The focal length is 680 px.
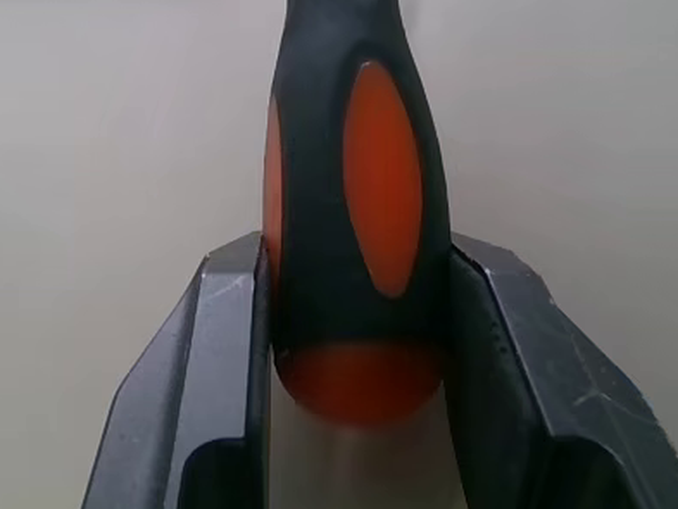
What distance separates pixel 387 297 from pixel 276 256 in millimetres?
14

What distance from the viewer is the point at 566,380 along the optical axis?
0.067 metres

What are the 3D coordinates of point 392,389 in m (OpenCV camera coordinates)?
(0.006, 0.016, 0.082)

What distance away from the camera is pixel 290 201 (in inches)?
3.29

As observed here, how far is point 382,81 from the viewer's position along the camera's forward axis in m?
0.088

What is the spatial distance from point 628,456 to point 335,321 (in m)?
0.033

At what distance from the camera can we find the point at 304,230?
8.2 cm

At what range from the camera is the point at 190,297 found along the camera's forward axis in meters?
0.074

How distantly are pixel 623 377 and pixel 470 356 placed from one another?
0.63 inches

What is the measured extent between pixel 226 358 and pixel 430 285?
0.028 metres

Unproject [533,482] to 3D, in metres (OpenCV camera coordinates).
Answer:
(0.018, 0.021, 0.065)

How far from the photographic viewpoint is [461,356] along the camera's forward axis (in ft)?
0.264

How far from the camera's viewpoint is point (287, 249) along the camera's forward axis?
0.083m

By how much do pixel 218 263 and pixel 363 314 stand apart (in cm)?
1.8

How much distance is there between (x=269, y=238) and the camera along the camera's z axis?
8.7cm

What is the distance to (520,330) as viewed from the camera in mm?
71

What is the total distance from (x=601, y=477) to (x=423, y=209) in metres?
0.036

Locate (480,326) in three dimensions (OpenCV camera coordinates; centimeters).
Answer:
(1.5, 0.8, 7.5)
